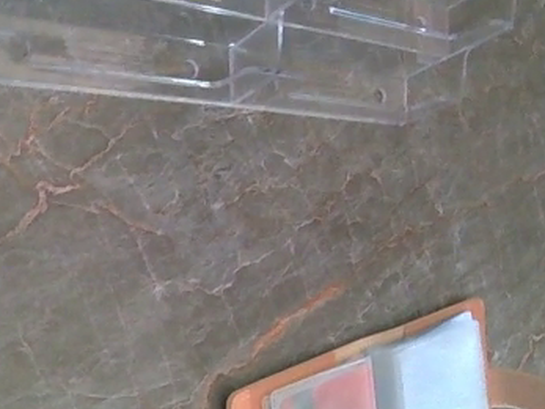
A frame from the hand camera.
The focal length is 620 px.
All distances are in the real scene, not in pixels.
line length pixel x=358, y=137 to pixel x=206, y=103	8.0 cm
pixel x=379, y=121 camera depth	29.0 cm
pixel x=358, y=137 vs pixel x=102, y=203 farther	pixel x=358, y=137
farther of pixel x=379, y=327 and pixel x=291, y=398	pixel x=379, y=327
